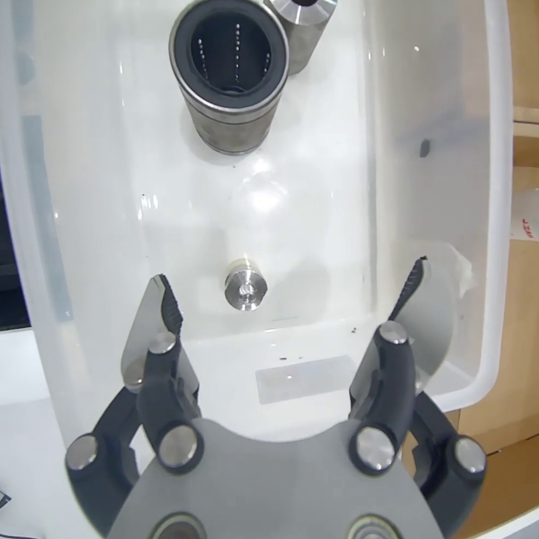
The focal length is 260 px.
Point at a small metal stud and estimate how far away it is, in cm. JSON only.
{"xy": [246, 290], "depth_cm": 15.0}
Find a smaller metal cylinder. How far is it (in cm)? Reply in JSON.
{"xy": [301, 21], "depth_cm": 12.7}
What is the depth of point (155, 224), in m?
0.177
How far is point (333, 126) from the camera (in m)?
0.188
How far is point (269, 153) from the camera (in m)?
0.183
